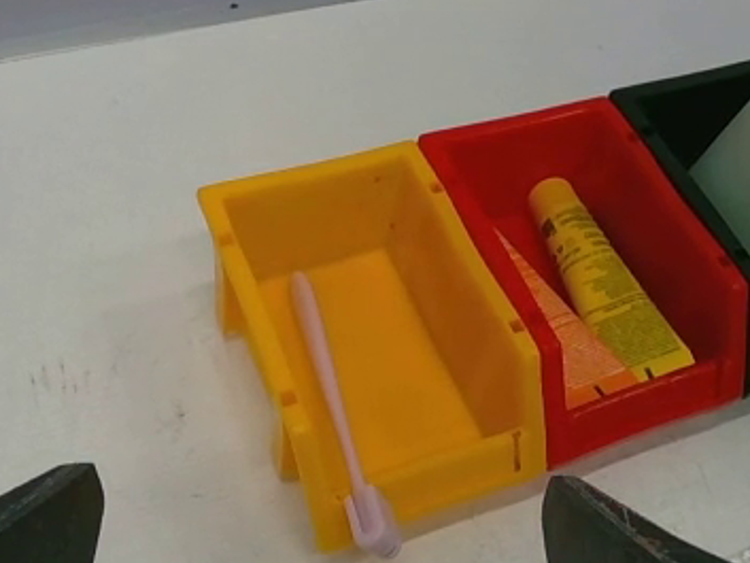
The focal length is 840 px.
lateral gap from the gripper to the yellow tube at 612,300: right: 0.144 metres
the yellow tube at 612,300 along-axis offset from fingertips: 0.241 metres
